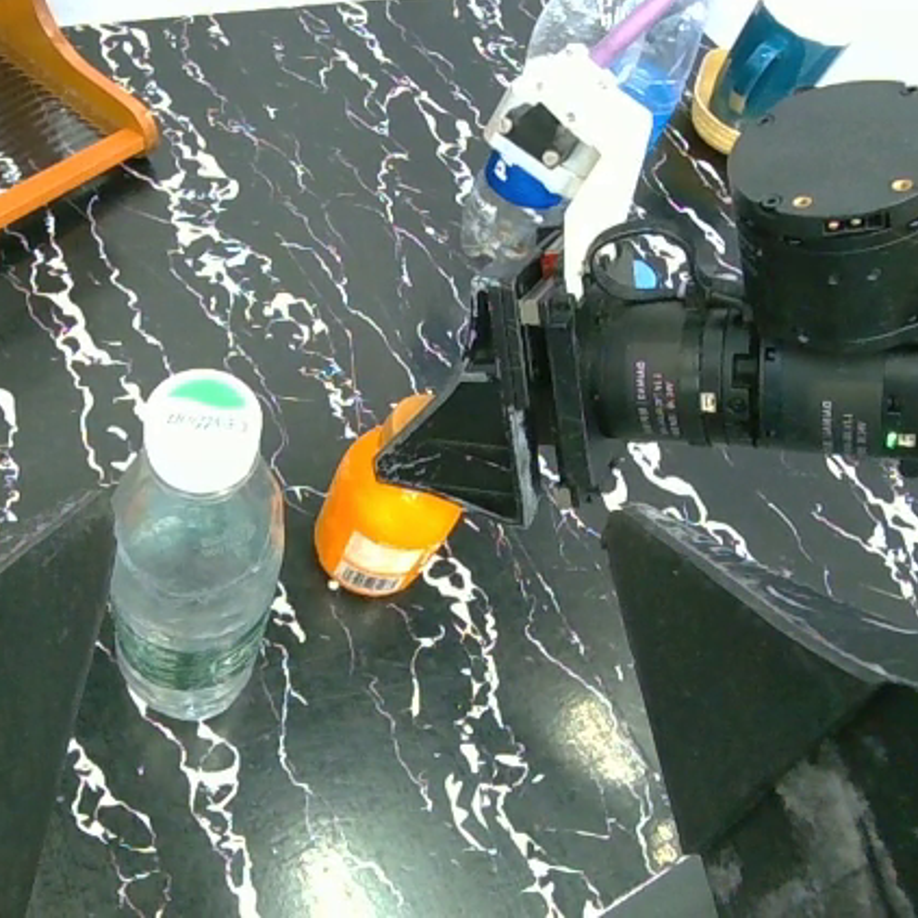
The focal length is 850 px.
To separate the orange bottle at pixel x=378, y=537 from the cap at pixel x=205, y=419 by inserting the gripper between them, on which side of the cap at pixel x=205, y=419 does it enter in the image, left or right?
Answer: right
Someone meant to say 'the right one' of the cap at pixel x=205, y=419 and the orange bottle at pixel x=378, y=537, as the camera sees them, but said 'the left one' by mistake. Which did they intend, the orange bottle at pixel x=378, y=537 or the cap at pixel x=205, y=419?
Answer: the orange bottle
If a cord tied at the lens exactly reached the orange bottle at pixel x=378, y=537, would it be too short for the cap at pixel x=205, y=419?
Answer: no
